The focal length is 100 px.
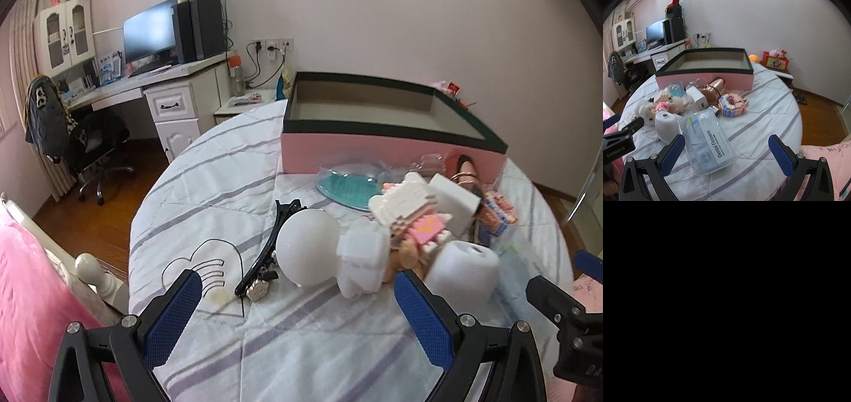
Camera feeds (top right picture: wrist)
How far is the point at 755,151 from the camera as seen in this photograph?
138 millimetres

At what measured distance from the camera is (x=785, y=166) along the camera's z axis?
6.1 cm

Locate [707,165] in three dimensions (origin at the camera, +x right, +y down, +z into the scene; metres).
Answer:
(-0.024, 0.079, 0.101)

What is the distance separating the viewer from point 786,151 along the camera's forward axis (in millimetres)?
67

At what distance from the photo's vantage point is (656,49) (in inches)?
35.35

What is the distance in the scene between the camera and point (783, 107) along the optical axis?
21.0cm

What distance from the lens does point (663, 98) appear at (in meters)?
0.16

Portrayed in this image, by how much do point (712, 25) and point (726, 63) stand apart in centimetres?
114.9

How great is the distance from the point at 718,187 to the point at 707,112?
0.11 metres

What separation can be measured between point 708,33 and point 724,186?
1.53 m

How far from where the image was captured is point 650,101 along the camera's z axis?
0.21 m

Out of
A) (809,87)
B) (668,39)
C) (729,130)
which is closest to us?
(729,130)

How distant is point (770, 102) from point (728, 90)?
11.0 centimetres

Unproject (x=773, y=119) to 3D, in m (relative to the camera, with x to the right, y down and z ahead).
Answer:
(0.095, 0.037, 0.185)

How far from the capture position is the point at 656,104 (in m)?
0.16

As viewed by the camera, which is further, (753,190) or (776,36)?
(776,36)

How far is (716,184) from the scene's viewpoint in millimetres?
98

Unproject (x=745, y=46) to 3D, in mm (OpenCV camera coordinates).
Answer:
(254, -762, 1215)

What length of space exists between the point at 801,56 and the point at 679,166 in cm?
173.0

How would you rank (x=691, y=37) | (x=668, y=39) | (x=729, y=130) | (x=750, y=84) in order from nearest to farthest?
(x=729, y=130), (x=750, y=84), (x=668, y=39), (x=691, y=37)

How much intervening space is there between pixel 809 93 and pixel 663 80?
2.12 meters

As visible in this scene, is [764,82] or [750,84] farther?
[764,82]

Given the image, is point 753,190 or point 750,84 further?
point 750,84
